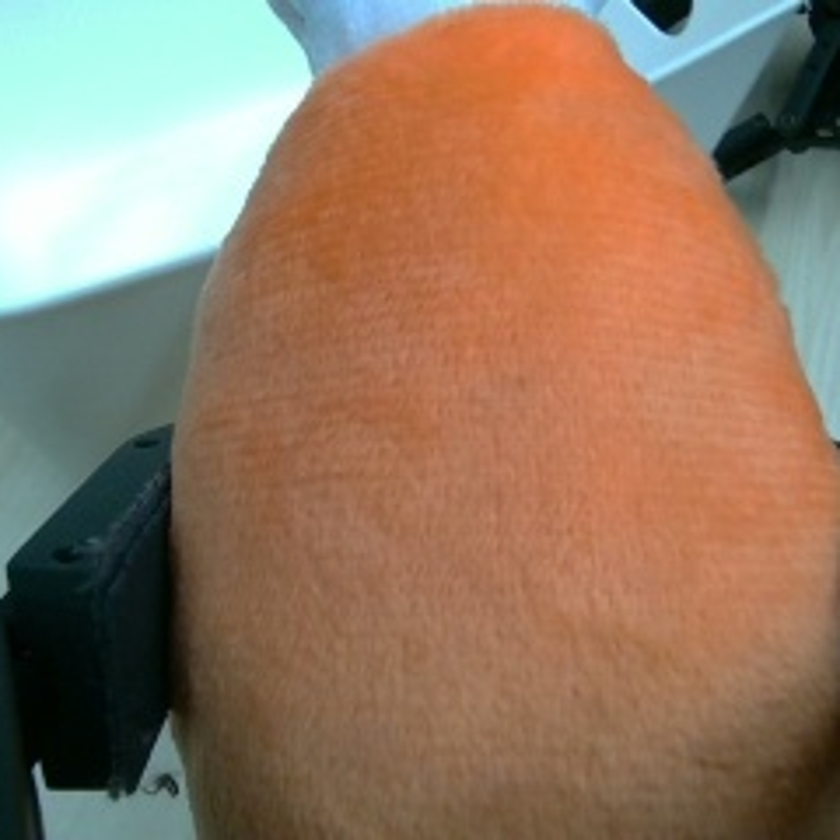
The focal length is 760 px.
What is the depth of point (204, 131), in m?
0.336
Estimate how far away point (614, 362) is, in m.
0.066
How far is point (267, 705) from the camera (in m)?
0.065
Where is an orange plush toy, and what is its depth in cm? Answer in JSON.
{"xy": [509, 481], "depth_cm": 6.4}
